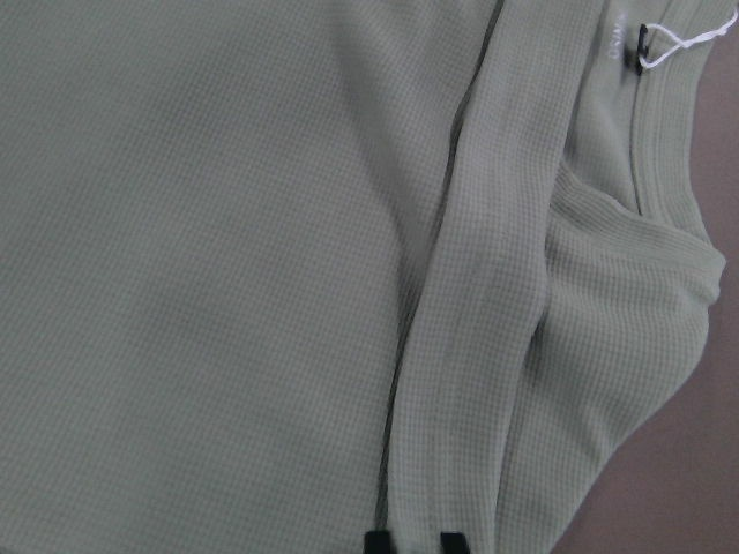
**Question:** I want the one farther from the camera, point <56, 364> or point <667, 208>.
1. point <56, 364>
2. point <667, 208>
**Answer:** 2

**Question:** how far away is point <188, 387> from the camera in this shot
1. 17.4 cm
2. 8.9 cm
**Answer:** 1

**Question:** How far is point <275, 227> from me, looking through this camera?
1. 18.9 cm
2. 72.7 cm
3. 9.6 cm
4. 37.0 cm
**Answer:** 1

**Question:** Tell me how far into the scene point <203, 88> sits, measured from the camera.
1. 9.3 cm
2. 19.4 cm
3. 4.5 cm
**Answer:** 2

